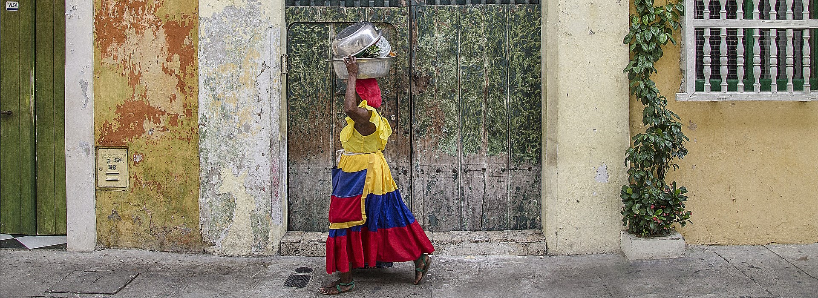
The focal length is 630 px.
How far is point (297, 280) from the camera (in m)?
4.36
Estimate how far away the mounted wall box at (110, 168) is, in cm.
492.6
